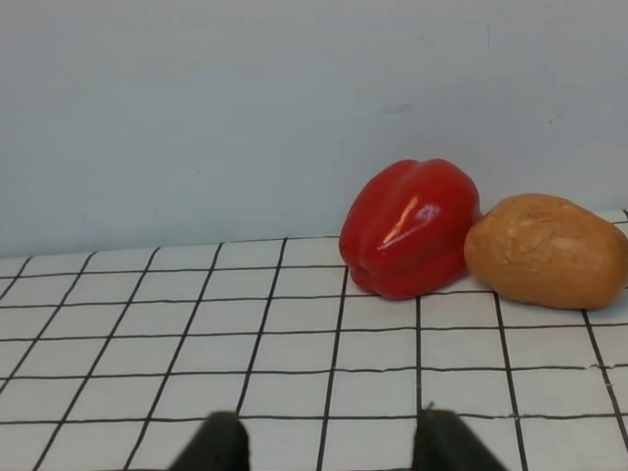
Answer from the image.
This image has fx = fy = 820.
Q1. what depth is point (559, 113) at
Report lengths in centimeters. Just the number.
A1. 55.2

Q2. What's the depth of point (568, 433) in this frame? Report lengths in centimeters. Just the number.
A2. 38.2

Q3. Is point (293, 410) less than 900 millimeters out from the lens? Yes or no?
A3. Yes.

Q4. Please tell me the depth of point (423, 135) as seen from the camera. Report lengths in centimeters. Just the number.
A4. 56.2

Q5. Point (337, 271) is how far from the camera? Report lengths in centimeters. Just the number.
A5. 53.8

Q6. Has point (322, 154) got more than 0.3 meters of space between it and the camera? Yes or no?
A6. Yes.

